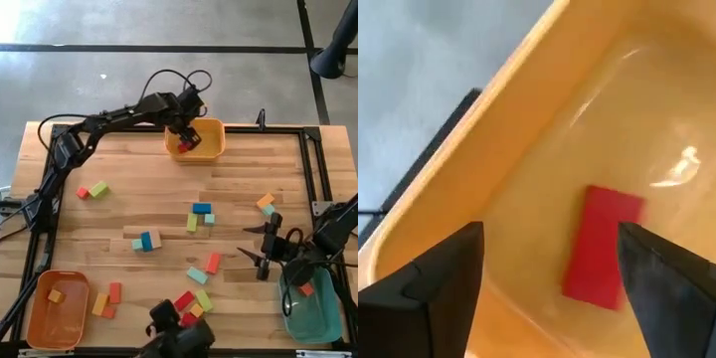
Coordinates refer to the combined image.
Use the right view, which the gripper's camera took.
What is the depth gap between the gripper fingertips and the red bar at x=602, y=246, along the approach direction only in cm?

5.0 cm.

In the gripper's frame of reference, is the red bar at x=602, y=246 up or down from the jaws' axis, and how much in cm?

Down: 3.3 cm.

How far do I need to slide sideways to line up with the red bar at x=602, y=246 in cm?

Right: 3.0 cm.

